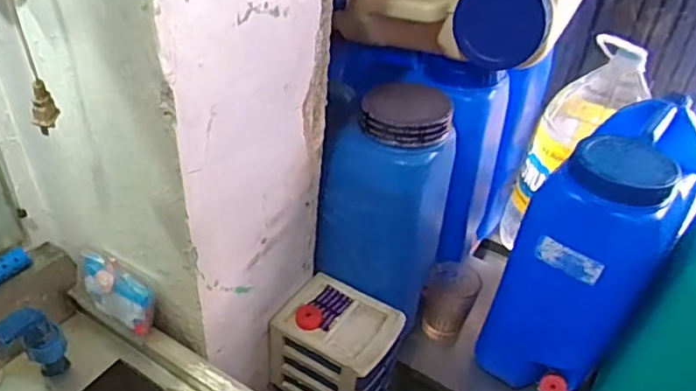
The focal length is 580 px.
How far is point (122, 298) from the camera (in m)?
0.69
